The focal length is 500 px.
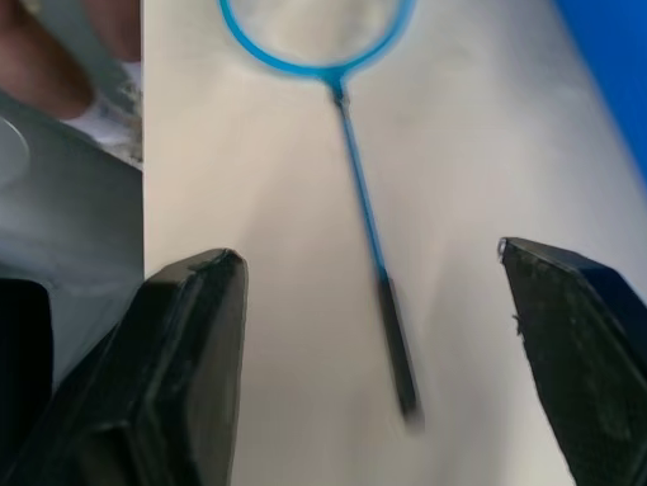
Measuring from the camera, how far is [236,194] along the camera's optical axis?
0.167m

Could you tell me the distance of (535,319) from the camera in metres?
0.086

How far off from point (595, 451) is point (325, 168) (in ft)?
0.382

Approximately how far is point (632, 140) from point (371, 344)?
105mm

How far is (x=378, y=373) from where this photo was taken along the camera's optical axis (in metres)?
0.135

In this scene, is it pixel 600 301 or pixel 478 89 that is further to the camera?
pixel 478 89

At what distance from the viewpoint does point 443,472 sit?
12.1 centimetres

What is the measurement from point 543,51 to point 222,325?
0.156m

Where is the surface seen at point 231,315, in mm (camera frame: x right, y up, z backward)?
(-15, -12, -85)

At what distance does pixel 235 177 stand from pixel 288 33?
0.186ft

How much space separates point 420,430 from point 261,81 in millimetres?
126

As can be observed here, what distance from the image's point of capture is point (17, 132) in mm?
311

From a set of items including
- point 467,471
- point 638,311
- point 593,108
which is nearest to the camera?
point 638,311

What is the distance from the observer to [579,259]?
8.0 cm

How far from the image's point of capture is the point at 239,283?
91 mm

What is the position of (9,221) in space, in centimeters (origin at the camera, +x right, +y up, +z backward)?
(-18.9, 1.3, -30.4)

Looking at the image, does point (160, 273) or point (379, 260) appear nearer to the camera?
point (160, 273)

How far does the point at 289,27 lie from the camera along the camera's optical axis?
0.585 ft

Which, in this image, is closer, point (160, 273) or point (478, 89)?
point (160, 273)

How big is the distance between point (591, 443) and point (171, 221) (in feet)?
0.442

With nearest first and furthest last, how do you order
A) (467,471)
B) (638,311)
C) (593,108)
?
(638,311), (467,471), (593,108)

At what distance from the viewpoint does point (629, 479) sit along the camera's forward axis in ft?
0.207

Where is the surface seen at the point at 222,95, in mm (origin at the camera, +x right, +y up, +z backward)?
(-37, 53, -179)
